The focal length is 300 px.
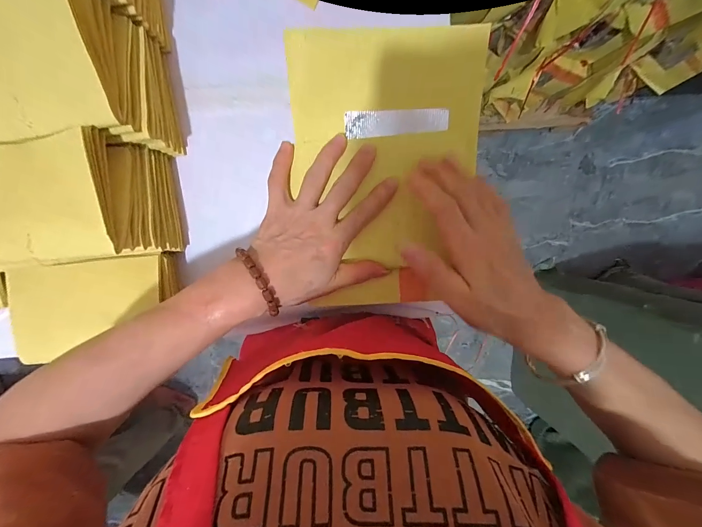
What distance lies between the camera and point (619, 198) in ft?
4.373

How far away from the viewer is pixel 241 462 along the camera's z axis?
0.459 feet

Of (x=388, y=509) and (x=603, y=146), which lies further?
(x=603, y=146)

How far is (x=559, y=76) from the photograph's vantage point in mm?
871

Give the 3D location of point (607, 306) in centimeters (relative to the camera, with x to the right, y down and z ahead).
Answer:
(76.8, 12.9, 90.1)

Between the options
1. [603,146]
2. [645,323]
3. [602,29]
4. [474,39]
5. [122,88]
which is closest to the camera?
[474,39]

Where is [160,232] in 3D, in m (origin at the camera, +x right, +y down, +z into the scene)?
(-0.221, -0.036, 0.349)

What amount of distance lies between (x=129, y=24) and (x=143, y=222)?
197mm

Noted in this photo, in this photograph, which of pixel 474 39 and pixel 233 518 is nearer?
pixel 233 518

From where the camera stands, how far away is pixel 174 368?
22.5cm

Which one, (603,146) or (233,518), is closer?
(233,518)

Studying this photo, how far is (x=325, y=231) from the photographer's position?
0.244 metres

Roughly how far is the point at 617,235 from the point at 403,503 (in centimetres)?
178.8

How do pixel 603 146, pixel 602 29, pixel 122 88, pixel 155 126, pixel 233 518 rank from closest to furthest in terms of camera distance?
pixel 233 518, pixel 122 88, pixel 155 126, pixel 602 29, pixel 603 146

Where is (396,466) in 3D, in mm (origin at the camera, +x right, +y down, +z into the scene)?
(22, 98, 145)

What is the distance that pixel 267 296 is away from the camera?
0.228m

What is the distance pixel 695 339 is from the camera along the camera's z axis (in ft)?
2.254

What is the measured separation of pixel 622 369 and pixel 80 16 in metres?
0.506

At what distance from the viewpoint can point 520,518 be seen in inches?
5.10

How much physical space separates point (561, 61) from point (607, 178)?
73.9 cm

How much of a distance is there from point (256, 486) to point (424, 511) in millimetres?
76

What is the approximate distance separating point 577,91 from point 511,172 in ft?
1.389

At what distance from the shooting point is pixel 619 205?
1346mm
